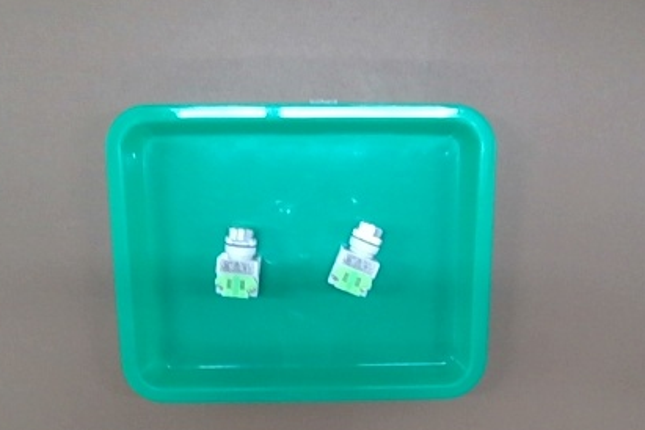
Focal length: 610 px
need width of the green tray @ (294, 174)
Give it in m.
0.330m
